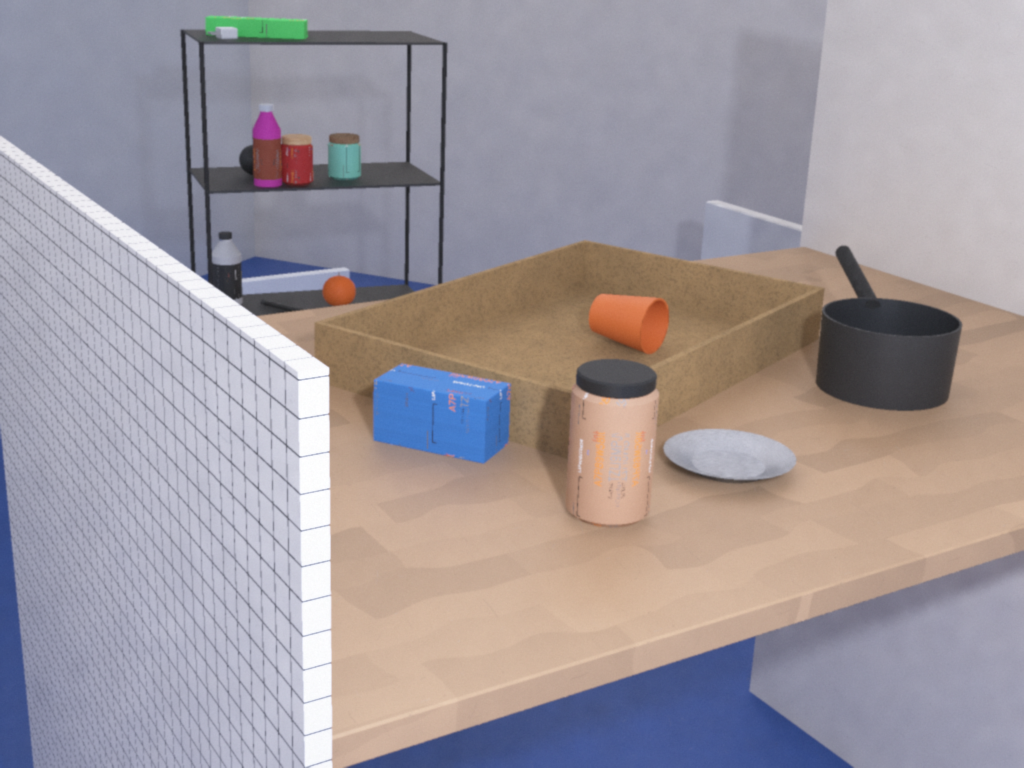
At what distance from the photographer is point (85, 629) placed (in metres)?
1.48

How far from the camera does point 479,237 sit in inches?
214.32

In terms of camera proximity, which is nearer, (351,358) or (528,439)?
(528,439)

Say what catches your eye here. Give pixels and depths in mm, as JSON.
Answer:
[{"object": "jar", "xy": [612, 442], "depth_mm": 1240}, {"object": "cup", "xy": [631, 320], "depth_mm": 1746}]

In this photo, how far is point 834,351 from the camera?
163.7 cm

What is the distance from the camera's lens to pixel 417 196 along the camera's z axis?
5.51m

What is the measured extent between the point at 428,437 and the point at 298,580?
21.98 inches

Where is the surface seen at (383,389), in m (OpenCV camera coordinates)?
(-0.139, 0.006, 1.434)

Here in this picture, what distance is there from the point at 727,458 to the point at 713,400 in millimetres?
194

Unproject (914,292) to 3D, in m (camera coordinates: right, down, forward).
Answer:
(0.648, -0.147, 2.140)

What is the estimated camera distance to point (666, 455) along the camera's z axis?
55.46 inches

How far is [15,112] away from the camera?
4480mm

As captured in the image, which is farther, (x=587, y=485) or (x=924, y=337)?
(x=924, y=337)

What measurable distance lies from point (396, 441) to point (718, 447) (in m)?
0.35

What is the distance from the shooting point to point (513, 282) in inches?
75.76

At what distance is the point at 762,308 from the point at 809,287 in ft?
0.26

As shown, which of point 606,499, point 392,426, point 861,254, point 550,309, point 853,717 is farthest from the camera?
point 853,717

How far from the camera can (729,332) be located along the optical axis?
1638 mm
